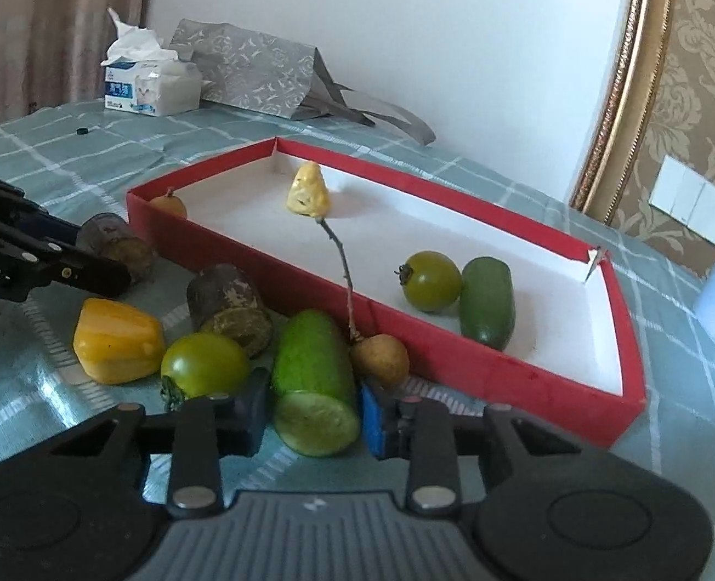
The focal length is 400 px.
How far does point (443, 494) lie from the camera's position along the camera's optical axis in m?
0.060

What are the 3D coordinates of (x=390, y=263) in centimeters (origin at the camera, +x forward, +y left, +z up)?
(27.6, -2.2, 1.8)

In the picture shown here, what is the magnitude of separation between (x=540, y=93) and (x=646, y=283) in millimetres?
436

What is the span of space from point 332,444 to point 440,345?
0.074 m

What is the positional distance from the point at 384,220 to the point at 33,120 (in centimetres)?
52.7

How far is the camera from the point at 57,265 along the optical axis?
0.470ft

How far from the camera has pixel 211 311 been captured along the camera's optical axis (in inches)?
6.34

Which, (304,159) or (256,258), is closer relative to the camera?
(256,258)

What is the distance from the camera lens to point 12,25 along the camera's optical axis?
57.7cm

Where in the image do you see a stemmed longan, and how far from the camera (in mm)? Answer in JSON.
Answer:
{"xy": [380, 359], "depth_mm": 163}

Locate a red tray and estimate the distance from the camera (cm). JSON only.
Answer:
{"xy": [491, 372], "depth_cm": 17.6}

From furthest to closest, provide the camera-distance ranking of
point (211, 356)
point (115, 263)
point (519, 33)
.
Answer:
point (519, 33)
point (115, 263)
point (211, 356)

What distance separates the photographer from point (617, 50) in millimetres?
469

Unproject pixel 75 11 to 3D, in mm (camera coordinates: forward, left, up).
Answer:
(723, 753, 778)

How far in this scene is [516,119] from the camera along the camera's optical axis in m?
0.685

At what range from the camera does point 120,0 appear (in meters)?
0.842

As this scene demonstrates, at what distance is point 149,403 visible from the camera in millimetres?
147

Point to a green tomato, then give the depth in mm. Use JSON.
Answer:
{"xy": [203, 366], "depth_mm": 138}

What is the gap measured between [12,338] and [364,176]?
299 millimetres

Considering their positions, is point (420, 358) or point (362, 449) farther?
point (420, 358)
